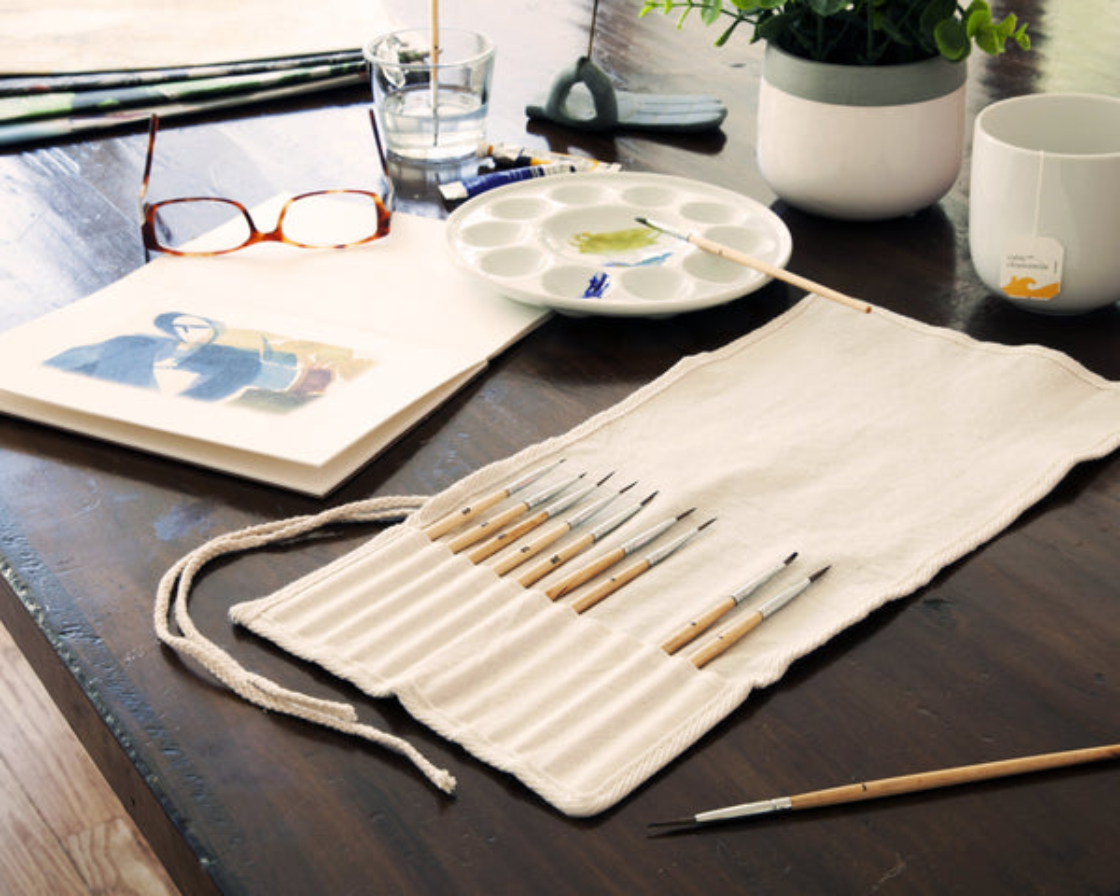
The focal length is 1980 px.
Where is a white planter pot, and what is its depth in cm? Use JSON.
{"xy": [861, 135], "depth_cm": 109.9}
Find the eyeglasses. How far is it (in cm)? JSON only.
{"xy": [243, 230], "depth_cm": 112.9}
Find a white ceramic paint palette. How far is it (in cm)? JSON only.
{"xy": [611, 247], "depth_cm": 108.8}
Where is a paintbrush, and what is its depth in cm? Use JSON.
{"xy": [760, 266], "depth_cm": 104.2}
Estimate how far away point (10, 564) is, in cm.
87.9
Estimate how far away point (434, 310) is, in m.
1.046
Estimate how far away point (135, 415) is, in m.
0.944
